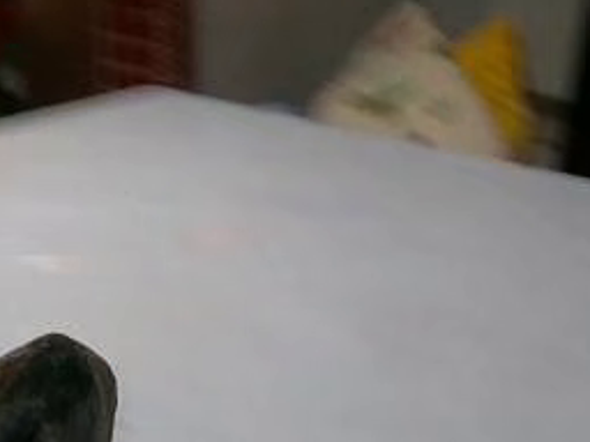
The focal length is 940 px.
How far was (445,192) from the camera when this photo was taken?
88.3 centimetres

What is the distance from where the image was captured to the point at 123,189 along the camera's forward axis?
82.6cm

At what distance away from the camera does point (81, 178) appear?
84.3 centimetres

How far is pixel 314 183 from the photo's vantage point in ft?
2.89

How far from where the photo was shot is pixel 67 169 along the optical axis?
2.843 feet

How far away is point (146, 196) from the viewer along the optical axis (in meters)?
0.81

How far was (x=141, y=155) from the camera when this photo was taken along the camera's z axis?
91.6 cm
